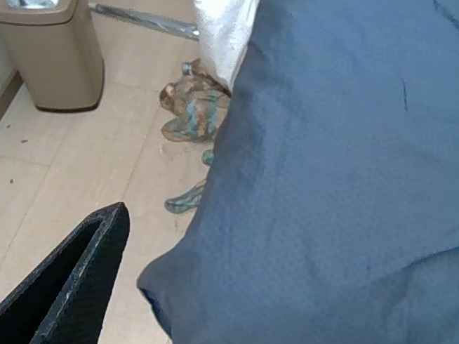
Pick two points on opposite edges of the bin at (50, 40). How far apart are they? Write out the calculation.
True size ≈ 19.9 cm
Edges: (9, 51), (94, 29)
Apparent size = √((94 − 9)² + (51 − 29)²) = 88 px
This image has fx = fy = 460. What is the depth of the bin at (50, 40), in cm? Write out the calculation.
Depth = focal length × true size / apparent size = 460 × 19.9 / 88 = 104.0 cm
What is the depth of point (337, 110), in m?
0.450
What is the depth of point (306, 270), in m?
0.377
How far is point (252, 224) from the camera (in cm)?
38.9
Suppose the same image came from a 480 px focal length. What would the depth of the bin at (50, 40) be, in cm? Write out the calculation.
Depth = focal length × true size / apparent size = 480 × 19.9 / 88 = 108.5 cm
